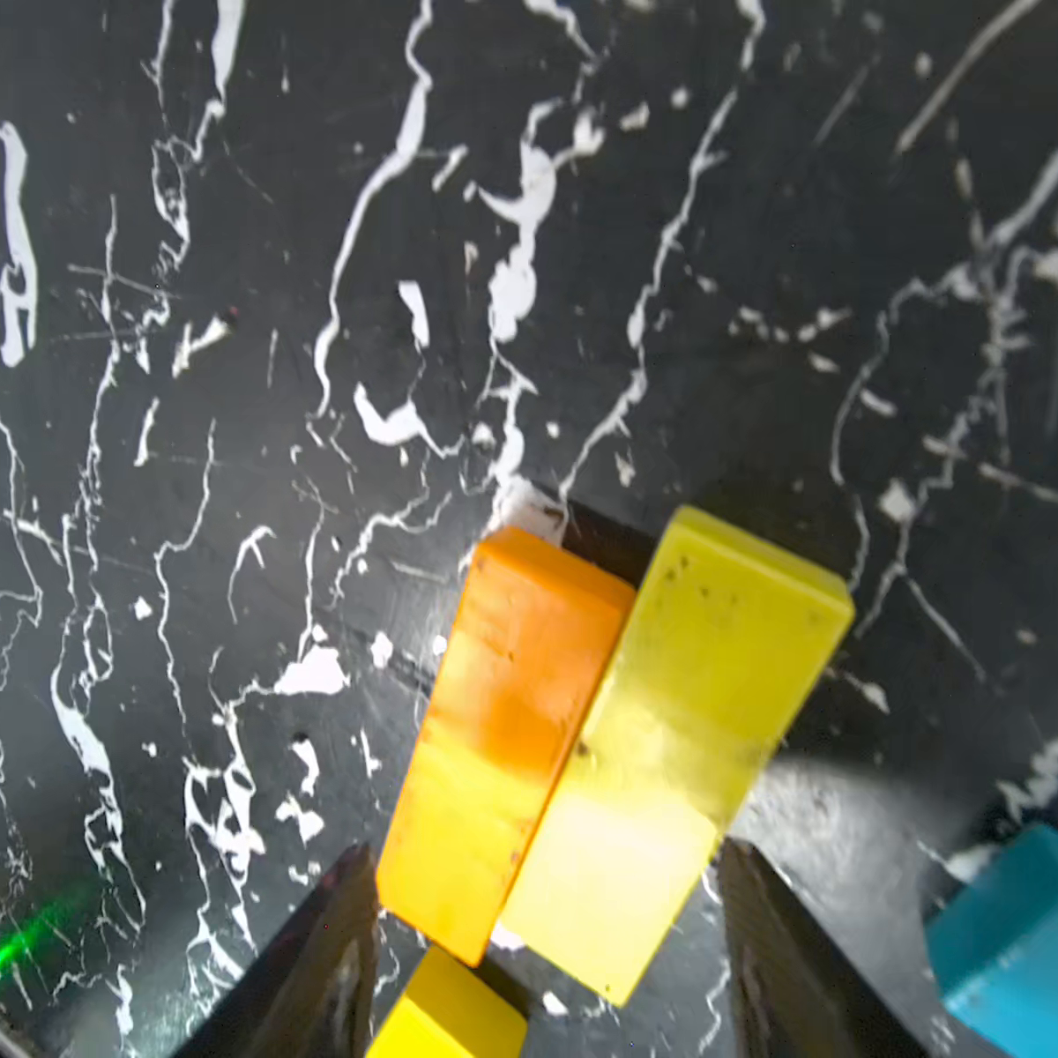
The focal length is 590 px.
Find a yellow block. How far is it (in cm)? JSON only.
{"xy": [739, 619], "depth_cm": 8.9}
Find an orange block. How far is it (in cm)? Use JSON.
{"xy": [545, 611], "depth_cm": 9.9}
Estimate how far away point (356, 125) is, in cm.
10.6
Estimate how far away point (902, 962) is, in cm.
11.0
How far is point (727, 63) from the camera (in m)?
0.085
